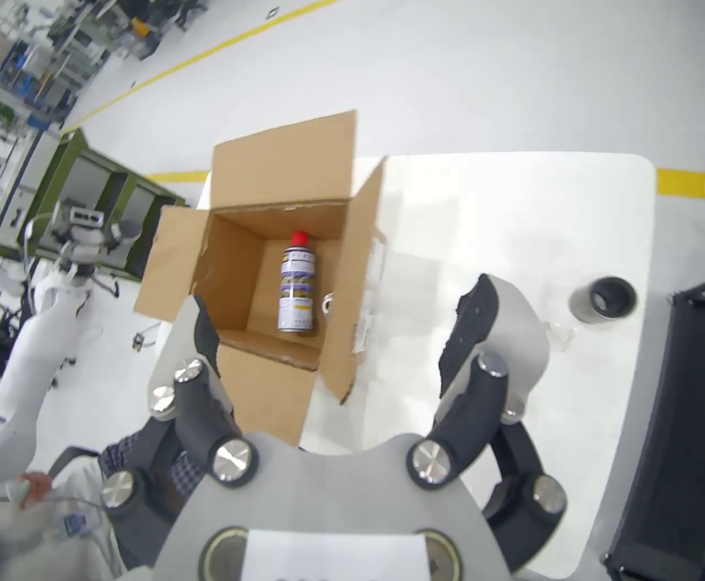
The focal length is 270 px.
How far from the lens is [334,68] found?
1.74 metres

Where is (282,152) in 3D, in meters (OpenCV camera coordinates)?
(-0.094, -0.206, 0.408)

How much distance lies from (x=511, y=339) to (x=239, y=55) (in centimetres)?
336.8

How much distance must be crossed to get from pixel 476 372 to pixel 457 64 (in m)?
1.78

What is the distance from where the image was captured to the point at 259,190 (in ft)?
1.42

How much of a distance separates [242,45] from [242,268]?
119.76 inches

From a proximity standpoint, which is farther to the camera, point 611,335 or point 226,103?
point 226,103

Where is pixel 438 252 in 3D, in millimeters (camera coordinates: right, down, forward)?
(167, -54, 456)

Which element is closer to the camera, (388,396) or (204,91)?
(388,396)

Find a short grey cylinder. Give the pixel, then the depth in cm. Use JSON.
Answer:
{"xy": [608, 300], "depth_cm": 28.9}

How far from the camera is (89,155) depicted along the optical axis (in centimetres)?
138.5

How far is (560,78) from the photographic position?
102.4cm

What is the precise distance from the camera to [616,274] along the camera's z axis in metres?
0.33

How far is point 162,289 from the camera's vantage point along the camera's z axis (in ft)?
1.64

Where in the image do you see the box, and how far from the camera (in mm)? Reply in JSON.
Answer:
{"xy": [286, 160], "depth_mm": 404}

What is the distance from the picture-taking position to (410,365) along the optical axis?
44.2 cm

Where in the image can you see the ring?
(327, 303)

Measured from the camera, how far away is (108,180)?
159.6 cm

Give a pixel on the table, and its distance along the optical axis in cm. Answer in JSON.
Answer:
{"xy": [495, 209], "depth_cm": 42.4}

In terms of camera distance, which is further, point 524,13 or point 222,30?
point 222,30

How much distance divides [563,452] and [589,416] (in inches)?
2.31

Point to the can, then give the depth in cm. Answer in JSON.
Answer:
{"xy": [297, 286], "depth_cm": 48.6}
